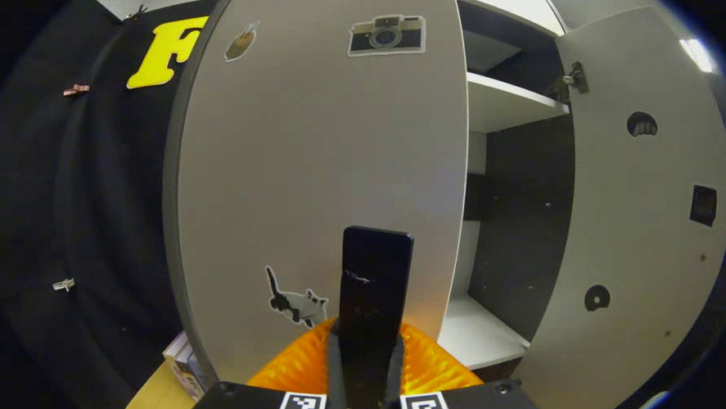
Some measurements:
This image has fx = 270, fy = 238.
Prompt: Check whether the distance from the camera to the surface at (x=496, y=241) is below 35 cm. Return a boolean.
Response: false

